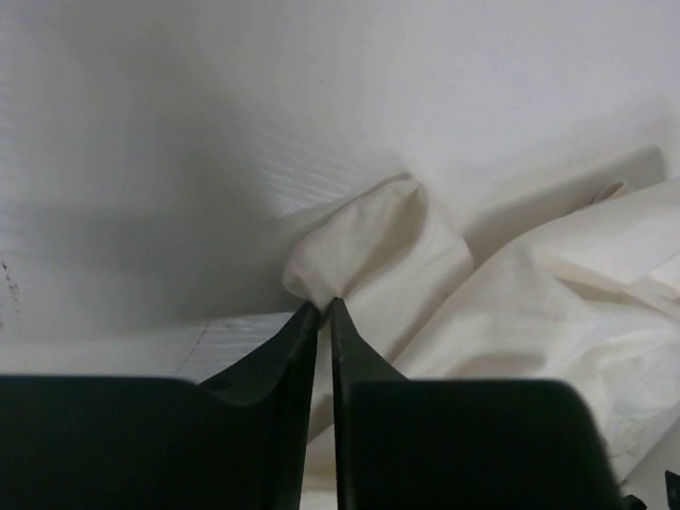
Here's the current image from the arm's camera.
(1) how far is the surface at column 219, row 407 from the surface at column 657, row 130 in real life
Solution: Close to 0.245 metres.
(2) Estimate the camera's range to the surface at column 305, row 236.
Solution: The surface at column 305, row 236 sits about 0.134 metres away.
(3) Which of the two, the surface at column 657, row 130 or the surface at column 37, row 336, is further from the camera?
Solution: Probably the surface at column 657, row 130.
